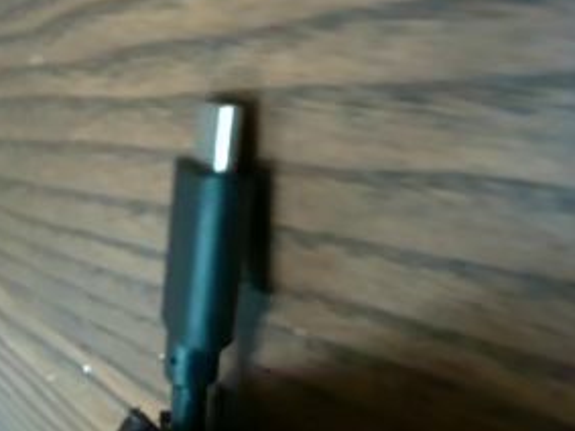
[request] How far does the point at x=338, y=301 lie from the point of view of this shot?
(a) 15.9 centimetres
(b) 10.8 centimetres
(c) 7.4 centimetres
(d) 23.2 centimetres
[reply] (c) 7.4 centimetres
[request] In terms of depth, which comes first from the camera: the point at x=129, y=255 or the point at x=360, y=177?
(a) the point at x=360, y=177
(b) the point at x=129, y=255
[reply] (a) the point at x=360, y=177
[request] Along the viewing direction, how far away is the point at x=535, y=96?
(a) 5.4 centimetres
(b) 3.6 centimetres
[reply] (a) 5.4 centimetres
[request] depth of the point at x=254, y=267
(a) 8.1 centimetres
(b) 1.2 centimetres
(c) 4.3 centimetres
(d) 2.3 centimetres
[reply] (a) 8.1 centimetres
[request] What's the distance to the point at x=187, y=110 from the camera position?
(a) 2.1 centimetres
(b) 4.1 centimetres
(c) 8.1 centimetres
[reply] (c) 8.1 centimetres
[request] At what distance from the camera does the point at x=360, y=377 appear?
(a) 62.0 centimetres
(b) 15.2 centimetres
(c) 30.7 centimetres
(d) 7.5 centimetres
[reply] (d) 7.5 centimetres
